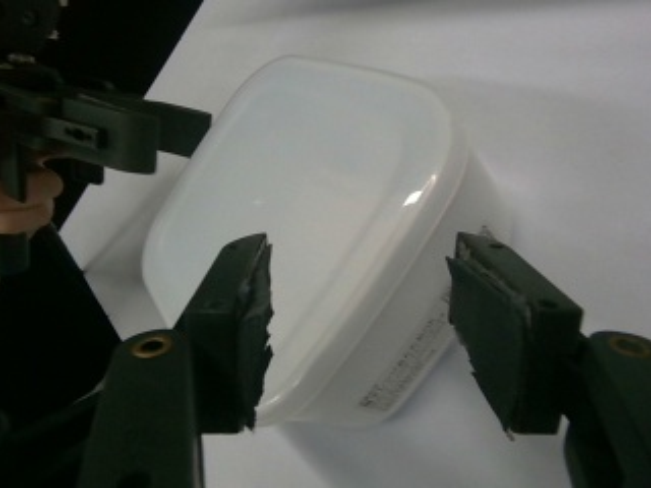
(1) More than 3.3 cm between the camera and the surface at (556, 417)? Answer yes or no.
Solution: yes
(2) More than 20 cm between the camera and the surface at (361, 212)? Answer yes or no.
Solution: no
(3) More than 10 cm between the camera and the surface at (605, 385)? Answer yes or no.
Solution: no
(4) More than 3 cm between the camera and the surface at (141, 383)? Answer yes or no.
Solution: yes
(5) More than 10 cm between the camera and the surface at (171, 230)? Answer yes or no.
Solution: yes
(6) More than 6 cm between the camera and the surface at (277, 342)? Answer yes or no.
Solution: yes
